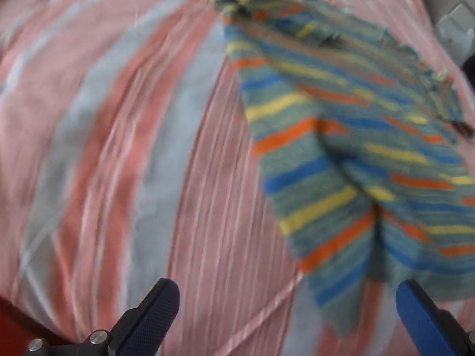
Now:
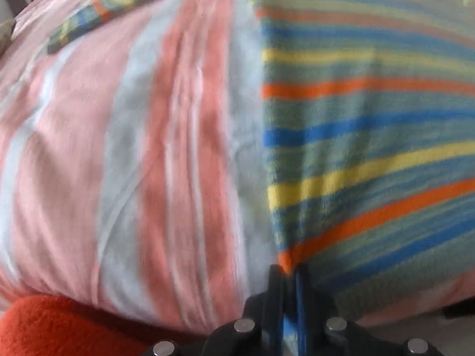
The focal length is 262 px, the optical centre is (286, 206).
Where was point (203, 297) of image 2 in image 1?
[93, 327]
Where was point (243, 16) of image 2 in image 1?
[198, 69]
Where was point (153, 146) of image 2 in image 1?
[77, 190]
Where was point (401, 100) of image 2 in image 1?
[303, 203]
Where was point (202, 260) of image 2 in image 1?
[96, 300]
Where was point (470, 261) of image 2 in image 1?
[329, 353]
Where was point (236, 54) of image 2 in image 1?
[171, 116]
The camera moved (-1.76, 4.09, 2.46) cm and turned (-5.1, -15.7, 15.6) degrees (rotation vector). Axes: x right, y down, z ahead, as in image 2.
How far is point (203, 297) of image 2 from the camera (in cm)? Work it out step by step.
In image 1: (93, 327)
Lens distortion: too large to triangulate
Estimated depth ≈ 12.2 cm
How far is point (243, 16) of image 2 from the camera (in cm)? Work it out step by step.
In image 1: (198, 69)
Lens distortion: too large to triangulate
Estimated depth ≈ 16.8 cm
